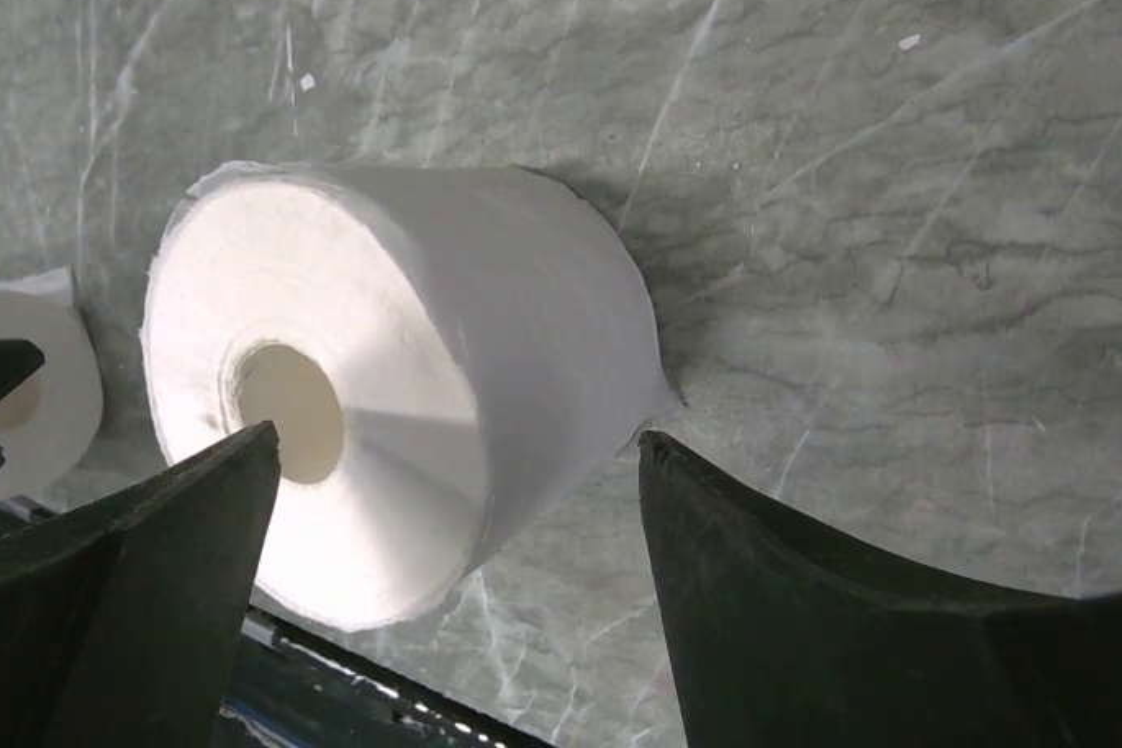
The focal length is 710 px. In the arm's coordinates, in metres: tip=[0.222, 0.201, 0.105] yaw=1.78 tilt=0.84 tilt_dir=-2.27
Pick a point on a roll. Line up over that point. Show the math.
Roll: at (397, 374)
Where the gripper would land: (453, 441)
Gap right in the picture ~ -0.009 m
Gap up in the picture ~ 0.015 m
Picture right, in the arm's axes = (cos(yaw), sin(yaw)) = (cos(1.78), sin(1.78)) = (-0.208, 0.978)
Picture up, in the arm's axes = (-sin(yaw), cos(yaw)) = (-0.978, -0.208)
Move = gap right * picture right + gap up * picture up = -0.009 * (-0.208, 0.978) + 0.015 * (-0.978, -0.208) = (-0.013, -0.012) m
New position = tip + move = (0.222, 0.201) + (-0.013, -0.012) = (0.209, 0.189) m
Distance to move = sqrt((-0.013)**2 + (-0.012)**2) = 0.018 m
Lined up already (within 0.02 m)? 0.018 < 0.02, so yes
